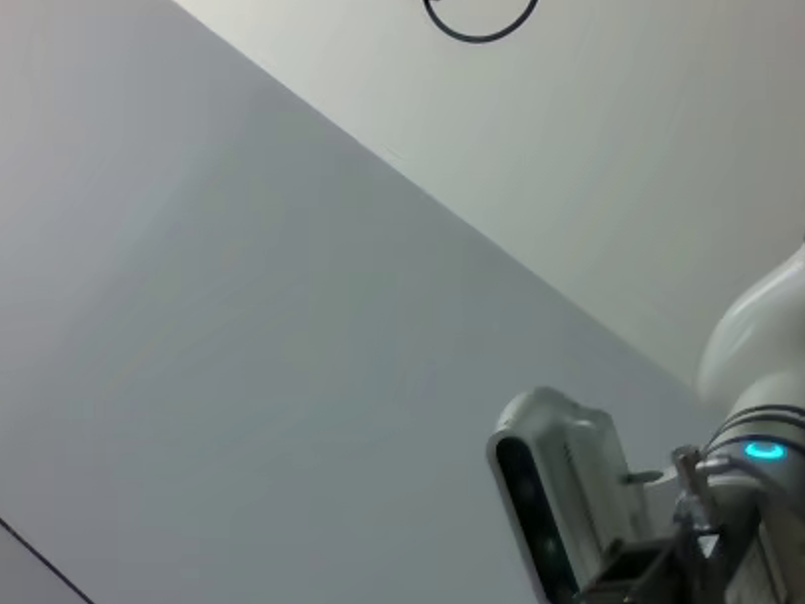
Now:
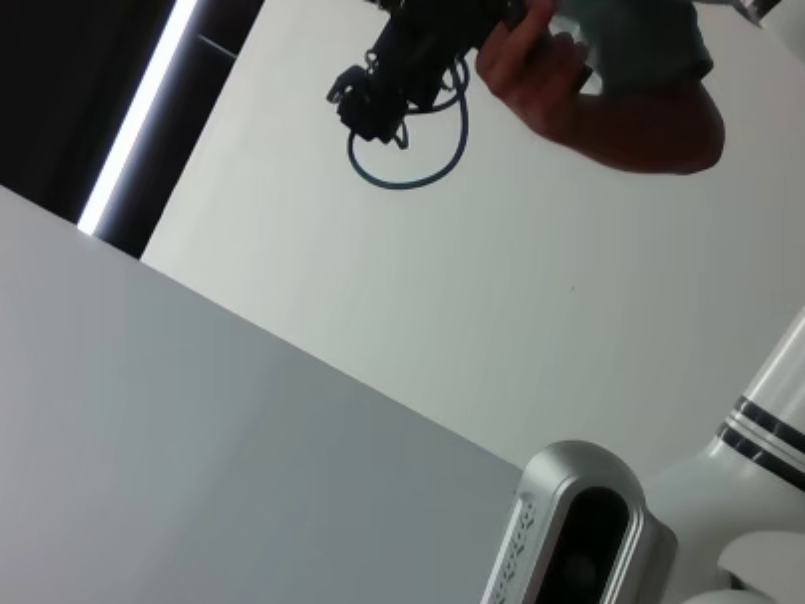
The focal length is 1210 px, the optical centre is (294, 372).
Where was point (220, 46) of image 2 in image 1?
out of view
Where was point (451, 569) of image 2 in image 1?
[397, 319]
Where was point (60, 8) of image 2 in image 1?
out of view
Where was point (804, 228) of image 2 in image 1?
[794, 52]
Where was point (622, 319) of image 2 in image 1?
[598, 122]
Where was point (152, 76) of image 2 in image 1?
out of view
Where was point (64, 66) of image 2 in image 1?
out of view
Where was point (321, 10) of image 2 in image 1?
out of view
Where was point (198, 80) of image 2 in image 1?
out of view
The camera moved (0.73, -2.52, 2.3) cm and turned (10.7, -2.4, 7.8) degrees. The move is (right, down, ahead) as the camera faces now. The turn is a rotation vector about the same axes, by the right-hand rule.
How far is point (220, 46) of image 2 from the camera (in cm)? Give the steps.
Same point in image 1: out of view, so can't triangulate
Depth by eye: about 465.3 cm
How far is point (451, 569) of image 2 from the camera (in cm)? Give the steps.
Same point in image 1: (397, 319)
Lens distortion: small
Corrected for the turn = (397, 319) rotated by (-10.7, 2.4, -7.8) degrees = (457, 529)
Parallax in y = 529 - 569 = -40 px
Pixels from centre = 529 - 372 = 157 px
Depth = (focal length * move down - pixels from centre * move ahead) / parallax = (1210 * (-2.52) - 157 * 2.3) / (-40) = (-3049.2 - 361.1) / (-40) = -3410.3 / (-40) = 85.3 cm
